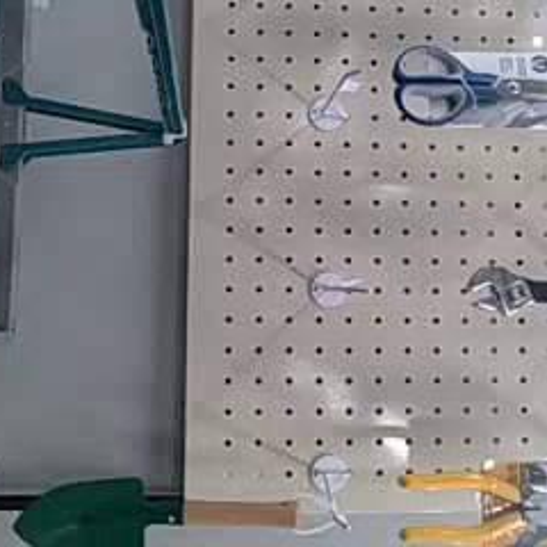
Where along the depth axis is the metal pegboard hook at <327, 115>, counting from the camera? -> 49.1 cm or so.
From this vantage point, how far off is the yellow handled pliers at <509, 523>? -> 38.1 cm.
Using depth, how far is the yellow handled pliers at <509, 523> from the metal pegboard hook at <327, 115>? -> That's roughly 39.0 cm.
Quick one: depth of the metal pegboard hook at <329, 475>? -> I'd estimate 46.5 cm.
